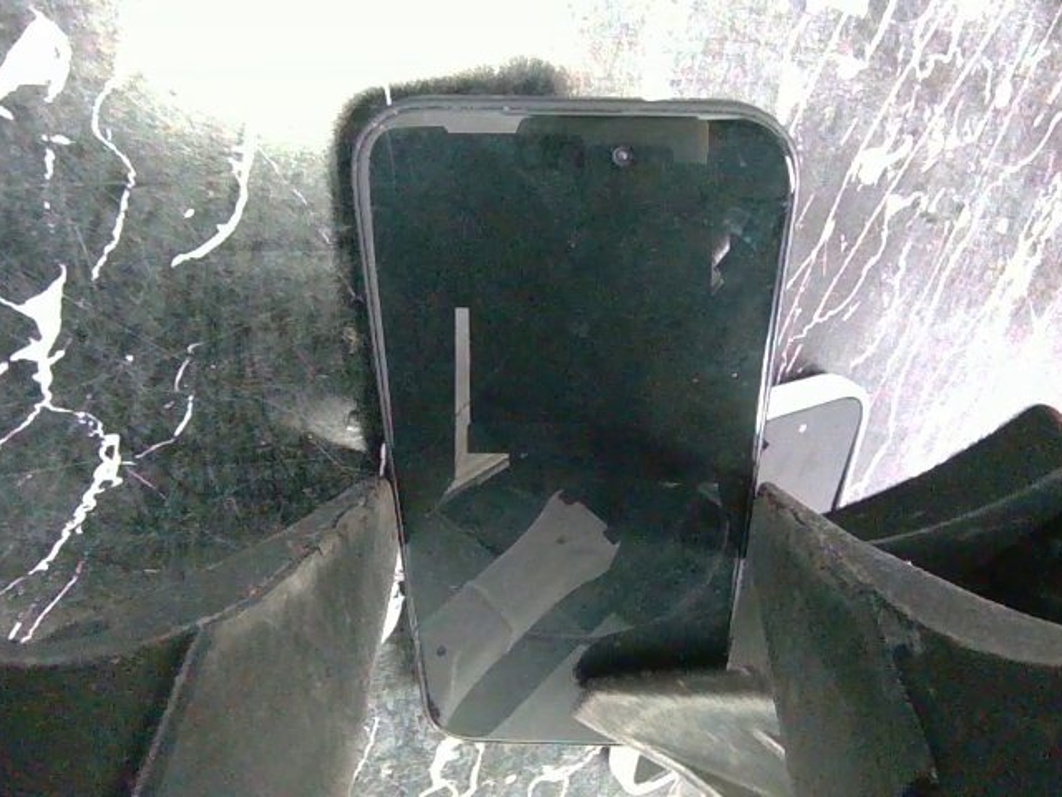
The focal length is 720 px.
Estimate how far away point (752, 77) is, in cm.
15.4
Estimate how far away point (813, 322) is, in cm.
20.5
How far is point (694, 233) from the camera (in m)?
0.11
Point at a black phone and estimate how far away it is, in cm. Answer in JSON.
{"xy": [576, 220], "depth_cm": 11.4}
